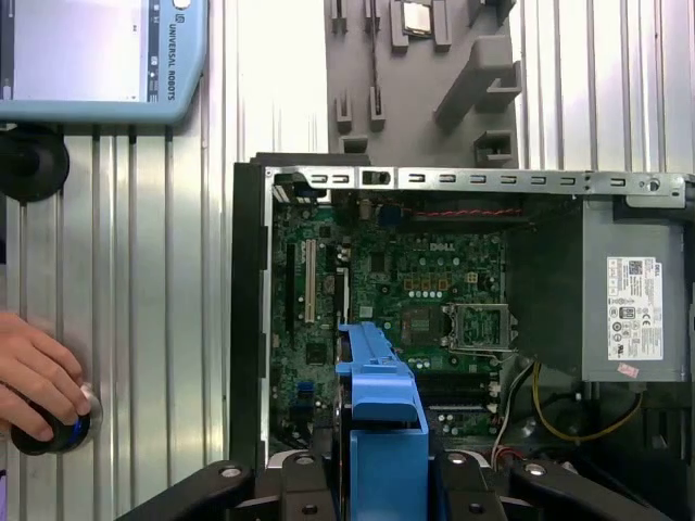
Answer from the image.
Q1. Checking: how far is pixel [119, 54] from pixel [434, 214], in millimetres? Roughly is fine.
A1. Approximately 375 millimetres.

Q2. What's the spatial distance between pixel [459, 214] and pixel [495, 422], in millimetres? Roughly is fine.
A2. About 258 millimetres, straight-line.

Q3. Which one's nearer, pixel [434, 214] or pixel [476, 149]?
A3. Closer: pixel [434, 214]

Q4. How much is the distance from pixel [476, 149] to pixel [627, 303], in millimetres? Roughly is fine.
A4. Around 227 millimetres.

